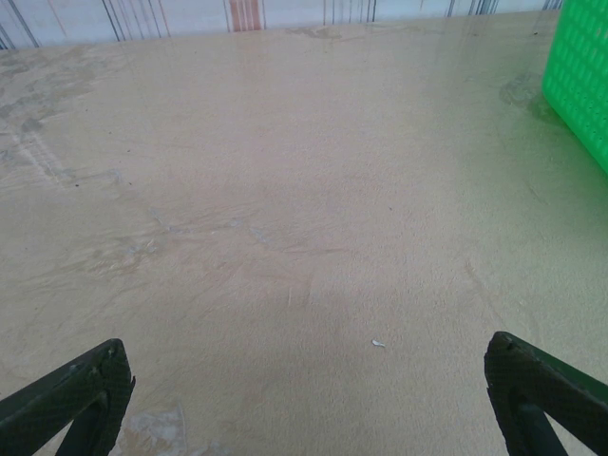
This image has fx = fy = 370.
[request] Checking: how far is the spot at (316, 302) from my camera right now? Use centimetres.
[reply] It's about 17.8 centimetres away.
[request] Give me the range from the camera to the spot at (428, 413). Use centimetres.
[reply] 14.6 centimetres.
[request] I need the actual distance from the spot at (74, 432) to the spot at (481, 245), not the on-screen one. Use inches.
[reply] Around 7.4 inches.
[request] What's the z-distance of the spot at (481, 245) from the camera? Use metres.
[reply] Roughly 0.196 metres from the viewpoint.
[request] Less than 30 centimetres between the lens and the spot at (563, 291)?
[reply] Yes.
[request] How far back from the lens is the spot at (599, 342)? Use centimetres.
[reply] 16.1 centimetres or so.
